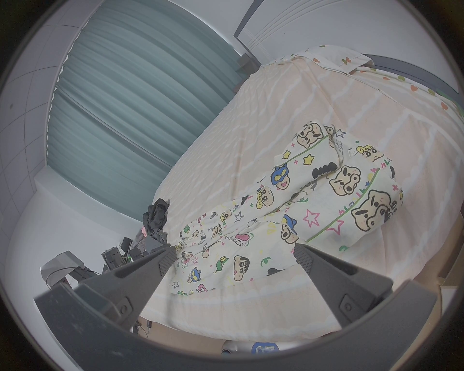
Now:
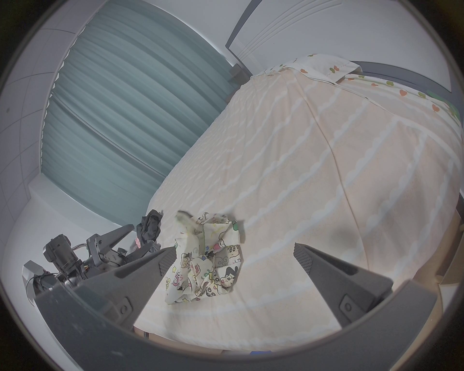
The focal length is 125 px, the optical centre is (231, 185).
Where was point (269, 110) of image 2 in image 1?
[281, 98]
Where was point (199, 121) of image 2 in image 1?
[206, 111]
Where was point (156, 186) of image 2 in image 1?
[162, 176]
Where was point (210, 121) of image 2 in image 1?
[217, 111]
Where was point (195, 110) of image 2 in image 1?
[203, 100]
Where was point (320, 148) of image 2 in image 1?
[334, 136]
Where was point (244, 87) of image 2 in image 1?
[253, 76]
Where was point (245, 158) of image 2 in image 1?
[256, 145]
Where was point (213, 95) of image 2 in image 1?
[221, 85]
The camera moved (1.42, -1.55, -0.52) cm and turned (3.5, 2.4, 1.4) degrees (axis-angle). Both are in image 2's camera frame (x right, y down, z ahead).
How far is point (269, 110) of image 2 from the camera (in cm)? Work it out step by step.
Match in image 1: (281, 98)
Lens distortion: too large to triangulate
Depth by eye ≈ 34.8 cm
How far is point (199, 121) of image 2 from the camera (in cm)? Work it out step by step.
Match in image 1: (206, 111)
Lens distortion: too large to triangulate
Depth by eye ≈ 143.5 cm
